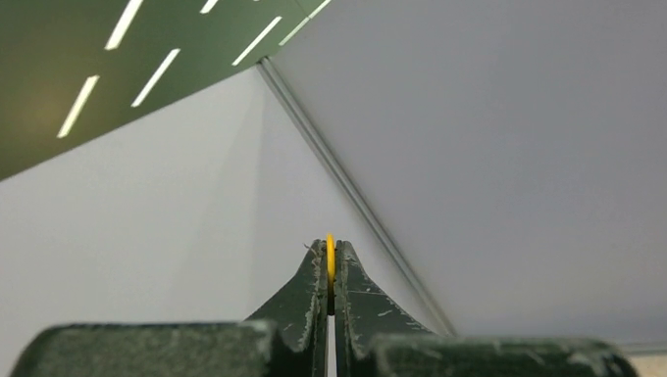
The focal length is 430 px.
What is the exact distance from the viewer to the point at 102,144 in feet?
2.411

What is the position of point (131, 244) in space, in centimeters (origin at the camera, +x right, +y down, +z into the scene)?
(-34.1, 9.5, 71.1)

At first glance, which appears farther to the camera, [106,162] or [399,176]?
[399,176]

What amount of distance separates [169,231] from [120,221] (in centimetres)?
8.5

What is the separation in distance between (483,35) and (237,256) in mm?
621

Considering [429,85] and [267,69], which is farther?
[267,69]

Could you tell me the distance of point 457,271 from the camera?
1058 mm

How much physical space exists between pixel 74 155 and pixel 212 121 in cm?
28.4

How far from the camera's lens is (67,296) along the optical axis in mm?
623

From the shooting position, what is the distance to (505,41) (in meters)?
0.754

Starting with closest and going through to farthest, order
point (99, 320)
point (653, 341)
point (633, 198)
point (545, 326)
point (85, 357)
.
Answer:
point (85, 357) < point (99, 320) < point (633, 198) < point (653, 341) < point (545, 326)

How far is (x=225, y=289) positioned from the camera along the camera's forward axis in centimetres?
79.6

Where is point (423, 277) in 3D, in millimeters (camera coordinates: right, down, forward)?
(239, 238, 1128)

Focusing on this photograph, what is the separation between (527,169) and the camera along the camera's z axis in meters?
0.844

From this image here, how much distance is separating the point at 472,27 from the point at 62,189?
752mm

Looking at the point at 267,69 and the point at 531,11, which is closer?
the point at 531,11

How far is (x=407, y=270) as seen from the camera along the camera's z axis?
3.691ft

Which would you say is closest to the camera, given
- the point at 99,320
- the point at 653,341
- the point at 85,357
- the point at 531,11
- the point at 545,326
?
the point at 85,357

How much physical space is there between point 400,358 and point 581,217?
0.940m

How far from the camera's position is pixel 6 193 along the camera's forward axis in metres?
0.616

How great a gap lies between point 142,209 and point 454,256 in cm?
71.2

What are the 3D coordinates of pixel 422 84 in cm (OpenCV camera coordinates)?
(18.2, -21.3, 87.3)

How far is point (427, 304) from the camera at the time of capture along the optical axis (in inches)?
45.00
